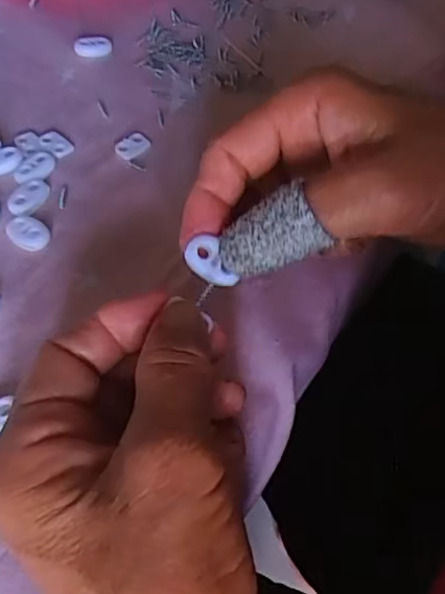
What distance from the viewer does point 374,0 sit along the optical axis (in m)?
0.398

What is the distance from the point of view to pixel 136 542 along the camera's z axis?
15.8 cm

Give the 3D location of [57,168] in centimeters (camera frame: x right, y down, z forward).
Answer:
(-8.5, -6.7, 32.4)

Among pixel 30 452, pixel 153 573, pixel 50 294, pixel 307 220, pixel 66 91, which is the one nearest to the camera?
pixel 153 573

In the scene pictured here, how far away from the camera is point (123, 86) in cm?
35.7

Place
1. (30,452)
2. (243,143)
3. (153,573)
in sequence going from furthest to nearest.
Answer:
(243,143), (30,452), (153,573)

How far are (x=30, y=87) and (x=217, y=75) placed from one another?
0.111 metres

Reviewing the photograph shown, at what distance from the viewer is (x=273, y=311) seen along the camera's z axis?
0.267 meters

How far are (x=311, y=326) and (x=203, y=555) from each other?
0.415 feet

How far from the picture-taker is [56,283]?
28.4 cm

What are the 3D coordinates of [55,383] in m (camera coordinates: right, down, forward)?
(-0.051, 0.027, 0.198)

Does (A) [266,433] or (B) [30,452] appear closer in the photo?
(B) [30,452]

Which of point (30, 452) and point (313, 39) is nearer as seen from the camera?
point (30, 452)

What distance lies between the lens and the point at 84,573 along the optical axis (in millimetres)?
161

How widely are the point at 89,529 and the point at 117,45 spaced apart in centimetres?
30.3

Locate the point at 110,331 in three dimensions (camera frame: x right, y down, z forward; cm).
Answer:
(-3.8, 1.1, 21.4)

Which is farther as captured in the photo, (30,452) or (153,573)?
(30,452)

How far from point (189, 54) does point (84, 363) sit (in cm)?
24.0

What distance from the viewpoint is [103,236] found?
29.7 cm

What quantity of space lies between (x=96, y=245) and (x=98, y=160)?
5.7 centimetres

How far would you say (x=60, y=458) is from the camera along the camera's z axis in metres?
0.178

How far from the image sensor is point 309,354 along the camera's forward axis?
0.849 ft

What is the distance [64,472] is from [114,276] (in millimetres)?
123
